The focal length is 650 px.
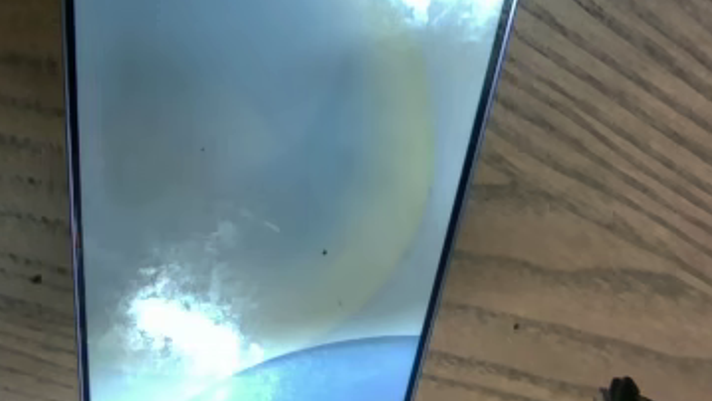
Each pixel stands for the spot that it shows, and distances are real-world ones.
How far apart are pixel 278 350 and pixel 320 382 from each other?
0.043 ft

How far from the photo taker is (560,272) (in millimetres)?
152

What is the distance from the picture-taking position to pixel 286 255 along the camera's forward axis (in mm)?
128

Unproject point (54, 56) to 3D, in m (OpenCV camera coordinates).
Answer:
(-0.055, -0.026, 0.112)

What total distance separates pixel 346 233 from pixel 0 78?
7.1 cm

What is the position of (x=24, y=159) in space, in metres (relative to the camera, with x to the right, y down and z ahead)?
(-0.065, -0.008, 0.120)

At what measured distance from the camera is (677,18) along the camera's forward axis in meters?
0.128

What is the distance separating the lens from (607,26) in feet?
0.414

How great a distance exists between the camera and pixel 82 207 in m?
0.118

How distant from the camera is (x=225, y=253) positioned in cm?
12.6

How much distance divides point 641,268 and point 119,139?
0.390 feet

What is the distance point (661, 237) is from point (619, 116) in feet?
0.110

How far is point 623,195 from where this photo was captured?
0.145 metres

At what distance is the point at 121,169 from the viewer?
115 millimetres

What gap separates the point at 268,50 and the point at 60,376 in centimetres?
9.3

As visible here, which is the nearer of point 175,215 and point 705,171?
point 175,215

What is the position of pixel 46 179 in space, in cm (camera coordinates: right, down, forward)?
(-6.1, -0.4, 12.3)

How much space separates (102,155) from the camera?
113 mm

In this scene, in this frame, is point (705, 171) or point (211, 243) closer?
point (211, 243)

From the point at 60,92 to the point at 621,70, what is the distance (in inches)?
4.25
